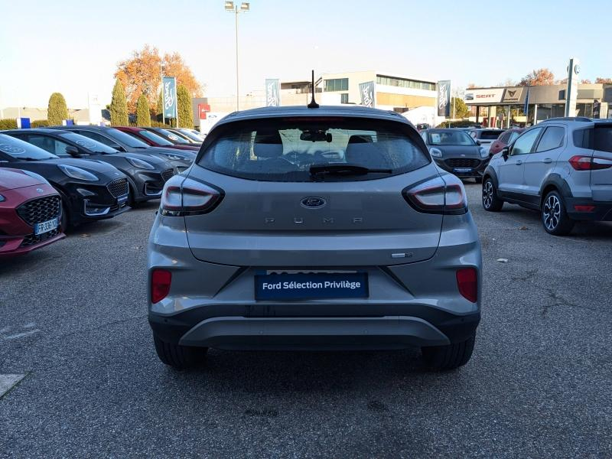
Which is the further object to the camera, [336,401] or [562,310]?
[562,310]

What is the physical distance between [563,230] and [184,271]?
702 centimetres

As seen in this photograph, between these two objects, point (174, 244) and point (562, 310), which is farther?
point (562, 310)

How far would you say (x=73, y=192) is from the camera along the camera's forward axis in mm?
8430

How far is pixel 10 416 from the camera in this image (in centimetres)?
311

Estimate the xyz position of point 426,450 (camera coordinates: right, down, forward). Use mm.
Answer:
(568, 1044, 2723)

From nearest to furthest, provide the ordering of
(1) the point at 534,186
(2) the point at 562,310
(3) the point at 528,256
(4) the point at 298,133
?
1. (4) the point at 298,133
2. (2) the point at 562,310
3. (3) the point at 528,256
4. (1) the point at 534,186

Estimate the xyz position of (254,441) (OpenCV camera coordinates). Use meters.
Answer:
(-0.25, 1.04, 2.83)

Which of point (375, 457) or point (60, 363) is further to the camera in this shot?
point (60, 363)

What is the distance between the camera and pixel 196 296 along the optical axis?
302 cm

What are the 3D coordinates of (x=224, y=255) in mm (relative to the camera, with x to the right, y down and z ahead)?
(-420, 132, 2975)

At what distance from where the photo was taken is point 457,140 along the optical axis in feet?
58.3

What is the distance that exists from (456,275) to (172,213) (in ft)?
5.09

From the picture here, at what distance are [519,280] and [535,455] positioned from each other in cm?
357

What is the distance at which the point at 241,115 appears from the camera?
11.1ft

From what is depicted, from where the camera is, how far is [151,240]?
10.6 ft

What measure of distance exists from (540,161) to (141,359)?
7.45m

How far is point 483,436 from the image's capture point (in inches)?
113

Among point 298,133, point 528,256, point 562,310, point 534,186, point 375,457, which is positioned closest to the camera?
point 375,457

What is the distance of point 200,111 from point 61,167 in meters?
33.6

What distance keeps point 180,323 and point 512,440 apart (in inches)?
69.8

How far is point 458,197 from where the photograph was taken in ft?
10.2

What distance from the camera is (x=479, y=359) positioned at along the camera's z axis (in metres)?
3.88
